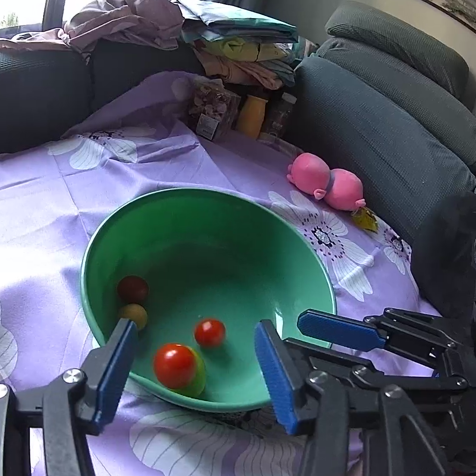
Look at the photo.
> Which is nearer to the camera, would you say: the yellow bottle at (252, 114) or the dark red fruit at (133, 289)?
I'd say the dark red fruit.
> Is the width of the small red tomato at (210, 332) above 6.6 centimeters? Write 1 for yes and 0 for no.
0
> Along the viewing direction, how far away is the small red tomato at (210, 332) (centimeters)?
21.9 centimeters from the camera.
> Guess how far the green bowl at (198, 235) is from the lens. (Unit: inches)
Roughly 11.1 inches.
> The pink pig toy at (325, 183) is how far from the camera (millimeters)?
I'd say 481 millimeters.
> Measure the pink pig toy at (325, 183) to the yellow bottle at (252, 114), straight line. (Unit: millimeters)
Somewhere around 279 millimeters.
